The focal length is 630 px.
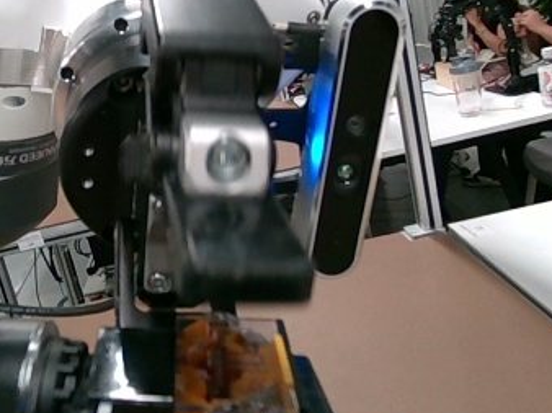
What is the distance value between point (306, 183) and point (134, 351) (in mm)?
89

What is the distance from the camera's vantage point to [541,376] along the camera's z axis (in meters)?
0.86

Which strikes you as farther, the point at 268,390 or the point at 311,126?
the point at 311,126

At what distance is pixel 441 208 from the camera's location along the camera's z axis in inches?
53.99

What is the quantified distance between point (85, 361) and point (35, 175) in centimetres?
19.5

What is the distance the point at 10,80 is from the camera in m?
0.26

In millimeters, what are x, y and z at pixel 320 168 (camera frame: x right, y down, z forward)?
(13, -11, 189)

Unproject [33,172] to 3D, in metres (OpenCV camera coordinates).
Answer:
(-0.119, -0.016, 0.298)

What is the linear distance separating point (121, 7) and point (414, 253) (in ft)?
3.57

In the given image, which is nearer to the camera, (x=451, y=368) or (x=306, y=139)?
(x=306, y=139)

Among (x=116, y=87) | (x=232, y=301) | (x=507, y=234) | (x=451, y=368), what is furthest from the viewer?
(x=507, y=234)

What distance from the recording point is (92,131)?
18.6 cm

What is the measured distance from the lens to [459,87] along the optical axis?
2348 millimetres

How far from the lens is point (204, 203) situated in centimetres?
11.5

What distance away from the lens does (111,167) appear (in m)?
0.19

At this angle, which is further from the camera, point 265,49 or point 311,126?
point 311,126

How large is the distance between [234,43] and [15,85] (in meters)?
0.18

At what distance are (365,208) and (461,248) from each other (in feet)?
3.57

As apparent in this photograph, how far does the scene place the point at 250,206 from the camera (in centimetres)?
11.7

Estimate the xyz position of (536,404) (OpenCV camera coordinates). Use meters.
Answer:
(0.302, 0.230, 0.813)

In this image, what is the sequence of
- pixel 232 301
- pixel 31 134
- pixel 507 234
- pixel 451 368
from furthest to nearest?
pixel 507 234 → pixel 451 368 → pixel 31 134 → pixel 232 301

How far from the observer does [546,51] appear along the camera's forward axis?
215.7 centimetres

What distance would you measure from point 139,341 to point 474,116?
2.24 meters
